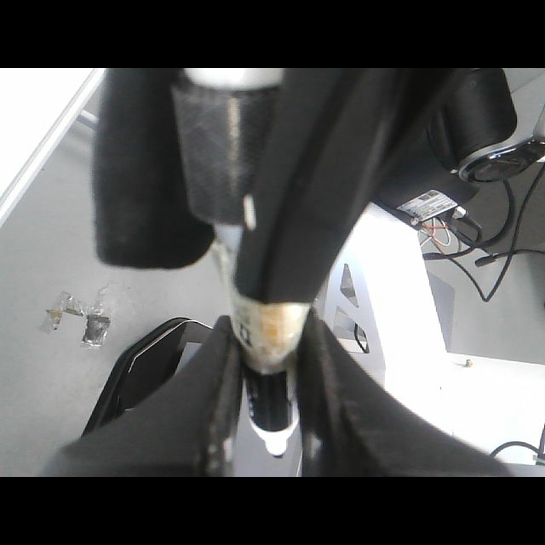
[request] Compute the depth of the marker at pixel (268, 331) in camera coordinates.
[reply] 9.3 cm.
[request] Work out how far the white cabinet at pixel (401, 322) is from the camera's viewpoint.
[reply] 52.4 cm.
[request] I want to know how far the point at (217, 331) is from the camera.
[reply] 11.3 cm.
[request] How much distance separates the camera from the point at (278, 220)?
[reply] 6.4 cm.
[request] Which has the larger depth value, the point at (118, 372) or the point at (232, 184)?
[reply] The point at (118, 372).
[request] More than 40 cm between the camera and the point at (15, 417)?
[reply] Yes.
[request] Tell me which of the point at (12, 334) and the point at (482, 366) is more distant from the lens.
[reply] The point at (12, 334).
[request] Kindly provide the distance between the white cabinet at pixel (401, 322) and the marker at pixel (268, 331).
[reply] 46.6 cm.
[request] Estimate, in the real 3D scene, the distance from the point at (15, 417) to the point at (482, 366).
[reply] 86.8 cm.
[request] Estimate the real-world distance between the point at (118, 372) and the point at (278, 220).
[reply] 95.7 cm.
